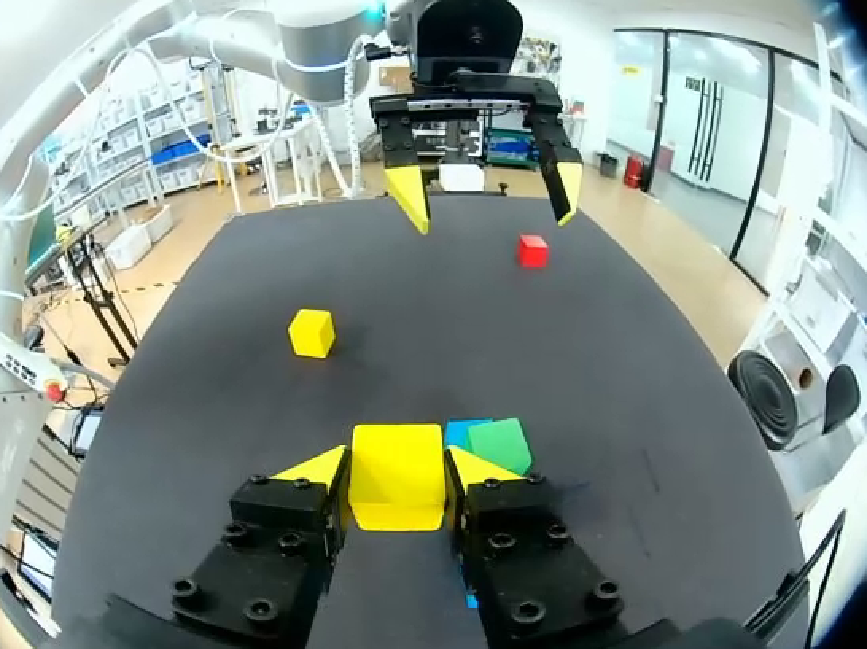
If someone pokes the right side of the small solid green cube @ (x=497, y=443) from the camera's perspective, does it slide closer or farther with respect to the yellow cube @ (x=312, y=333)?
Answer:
Closer
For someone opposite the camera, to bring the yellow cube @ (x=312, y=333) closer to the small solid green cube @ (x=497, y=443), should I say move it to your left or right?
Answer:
Left
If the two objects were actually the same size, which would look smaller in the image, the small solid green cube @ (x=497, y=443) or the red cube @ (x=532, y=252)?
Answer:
The red cube
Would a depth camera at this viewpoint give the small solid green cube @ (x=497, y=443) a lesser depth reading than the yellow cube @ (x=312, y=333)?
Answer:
Yes
